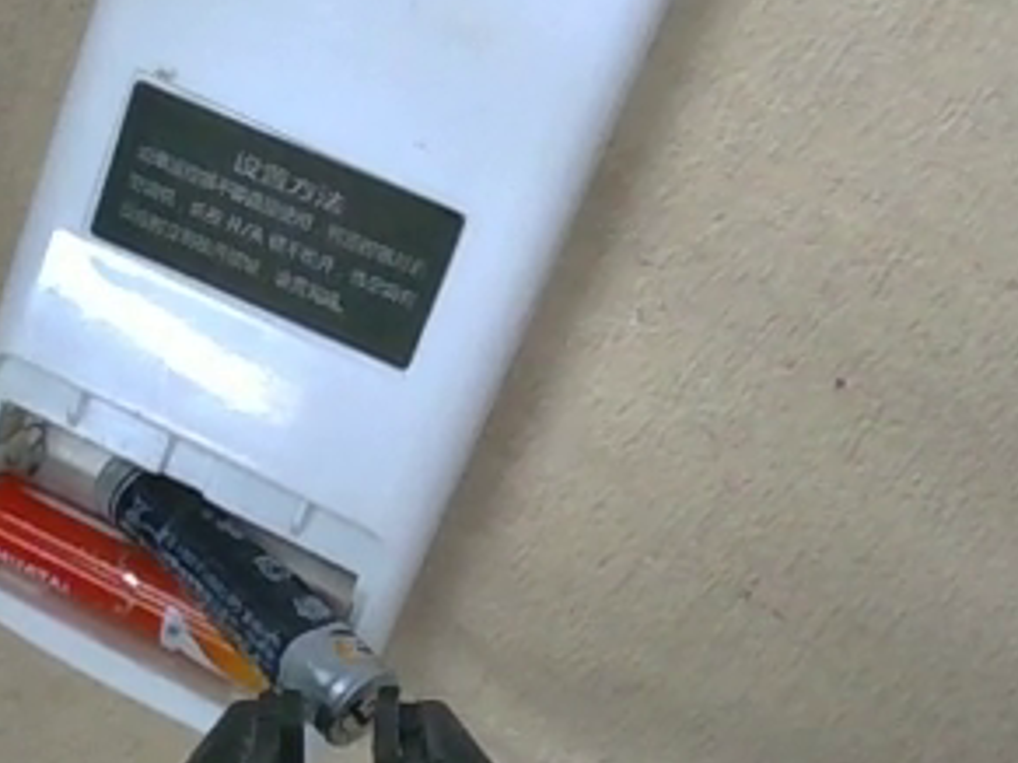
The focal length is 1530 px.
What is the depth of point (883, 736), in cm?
16.7
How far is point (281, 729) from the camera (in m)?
0.133
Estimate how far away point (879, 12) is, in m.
0.151
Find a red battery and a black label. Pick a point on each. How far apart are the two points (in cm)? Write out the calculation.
Red battery: pixel (29, 533), depth ≈ 17.5 cm
Black label: pixel (236, 208), depth ≈ 15.5 cm
Difference across the image ≈ 4.3 cm
Depth difference = 17.5 − 15.5 = 2.0 cm
Straight-line distance = √(difference across the image² + depth difference²) = √(4.3² + 2.0²) = 4.7 cm
